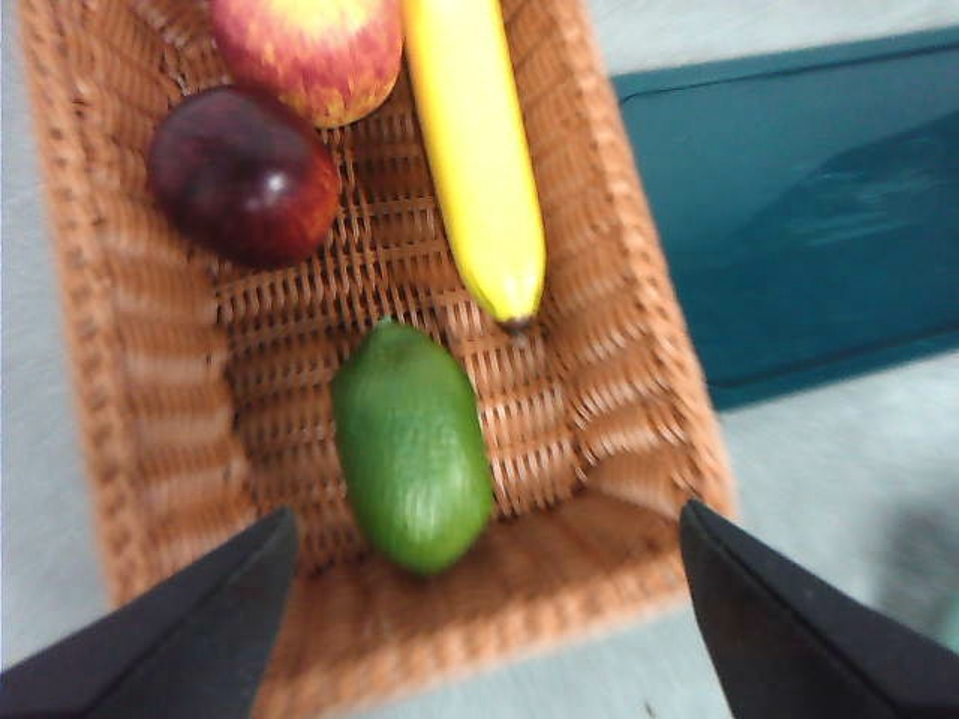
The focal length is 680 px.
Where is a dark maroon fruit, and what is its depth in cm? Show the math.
Location: (244, 179)
Endpoints: (206, 246), (283, 105)
Apparent size = √((283 - 206)² + (246 - 105)²) = 161 px
Real size ≈ 5.4 cm
Distance from the camera = focal length · real size / apparent size = 680 · 5.4 / 161 = 22.8 cm
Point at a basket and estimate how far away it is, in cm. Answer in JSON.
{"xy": [204, 358], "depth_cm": 25.3}
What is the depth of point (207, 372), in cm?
25.2
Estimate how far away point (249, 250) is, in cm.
23.6
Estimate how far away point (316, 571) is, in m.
0.26
